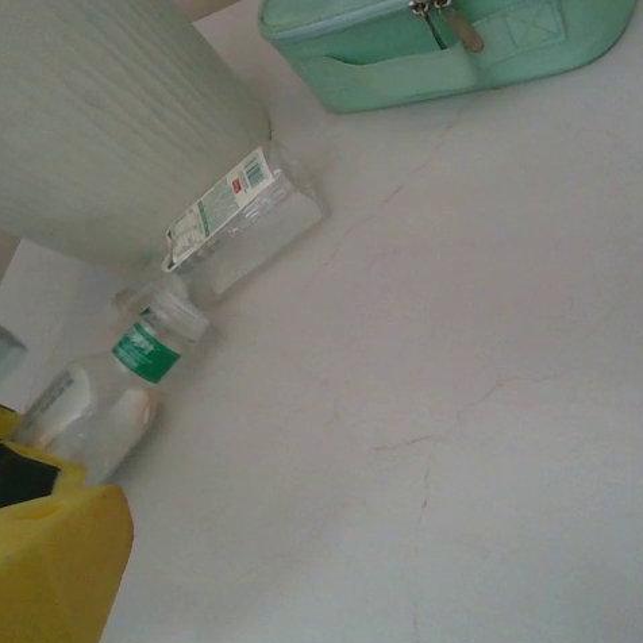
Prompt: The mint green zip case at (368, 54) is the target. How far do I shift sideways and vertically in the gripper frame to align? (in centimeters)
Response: It's 1.6 cm to the left and 7.5 cm up.

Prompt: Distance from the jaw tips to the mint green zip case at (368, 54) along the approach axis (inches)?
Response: That'd be 13.0 in.

